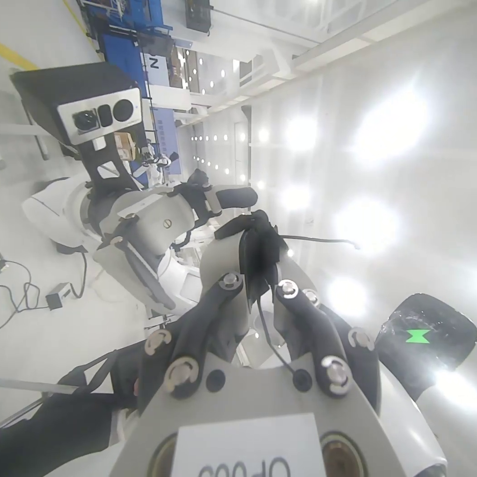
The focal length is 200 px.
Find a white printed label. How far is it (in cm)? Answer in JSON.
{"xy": [282, 446], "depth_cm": 4.8}
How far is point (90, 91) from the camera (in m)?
0.135
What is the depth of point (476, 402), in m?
2.860
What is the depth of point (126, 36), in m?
4.065
